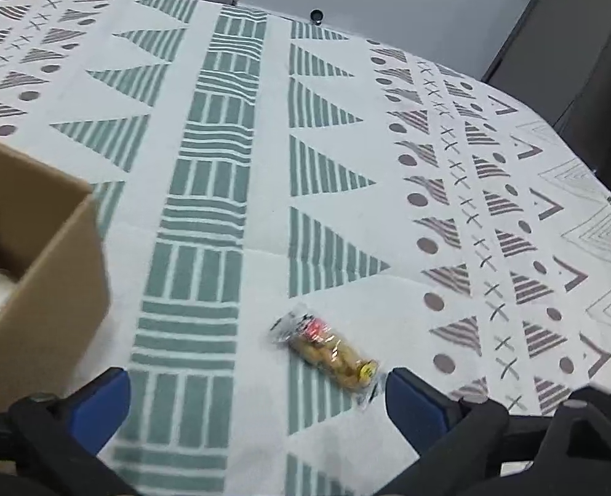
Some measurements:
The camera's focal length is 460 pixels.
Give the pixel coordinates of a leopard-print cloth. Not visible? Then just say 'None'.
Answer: None
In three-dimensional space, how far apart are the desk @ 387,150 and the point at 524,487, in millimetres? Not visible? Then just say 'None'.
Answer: 358 mm
